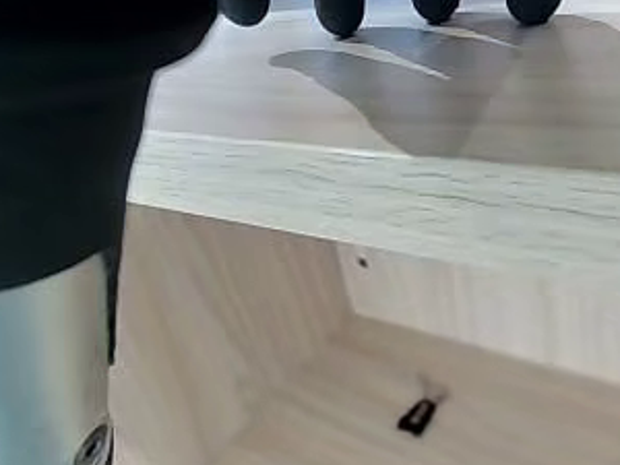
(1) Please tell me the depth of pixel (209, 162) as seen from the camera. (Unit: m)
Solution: roughly 0.143 m
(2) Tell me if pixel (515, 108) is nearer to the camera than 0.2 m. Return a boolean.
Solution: true
